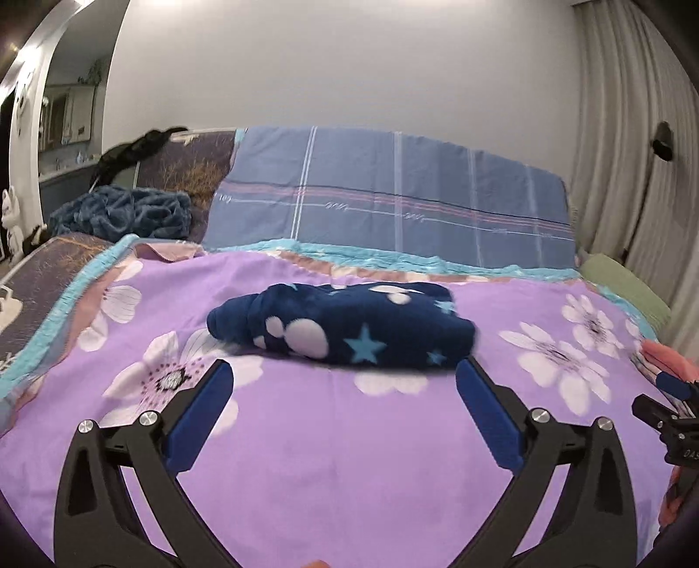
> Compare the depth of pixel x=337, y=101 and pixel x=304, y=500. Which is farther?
Farther: pixel x=337, y=101
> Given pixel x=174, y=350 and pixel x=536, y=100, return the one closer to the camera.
Looks like pixel x=174, y=350.
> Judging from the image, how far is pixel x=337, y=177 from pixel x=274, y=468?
I'd say 0.81 metres.
